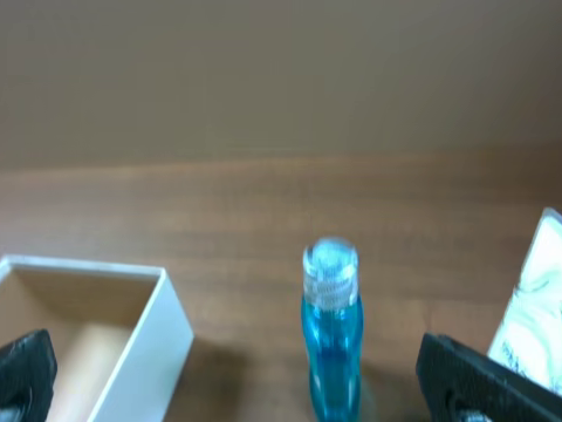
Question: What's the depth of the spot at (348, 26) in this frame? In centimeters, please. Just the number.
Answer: 48.8

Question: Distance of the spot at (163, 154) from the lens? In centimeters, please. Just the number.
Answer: 65.0

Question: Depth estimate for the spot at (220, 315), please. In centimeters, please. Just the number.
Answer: 40.4

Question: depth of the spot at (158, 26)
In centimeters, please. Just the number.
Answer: 50.5

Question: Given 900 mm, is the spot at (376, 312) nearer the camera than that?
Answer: Yes

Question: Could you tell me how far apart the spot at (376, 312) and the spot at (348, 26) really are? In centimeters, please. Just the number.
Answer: 34.9

